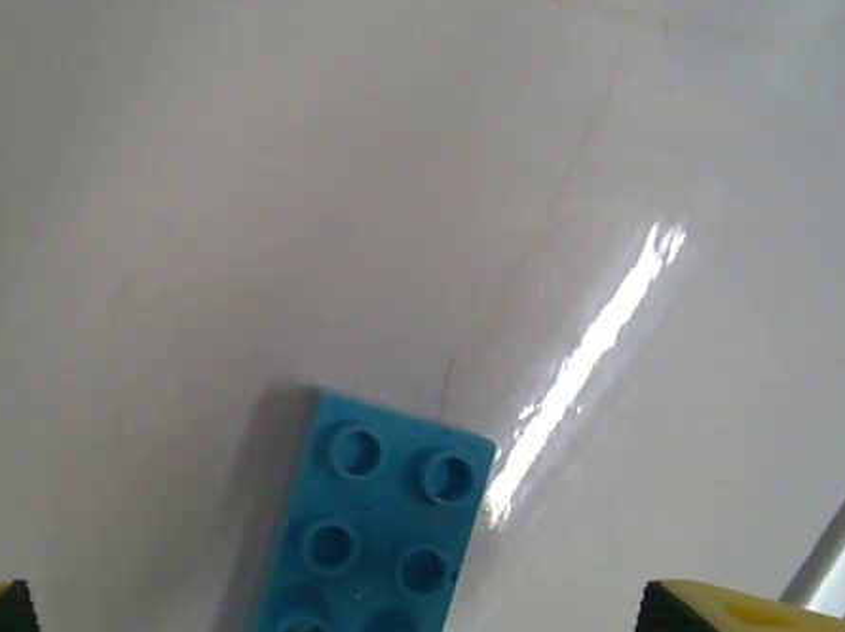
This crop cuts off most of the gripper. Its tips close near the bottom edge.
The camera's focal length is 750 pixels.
- Where does the small blue brick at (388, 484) sit laterally compared with the fingertips?
- 1.0 cm to the right
- how far is the small blue brick in front of gripper along the direction its pointing
- 3.4 cm
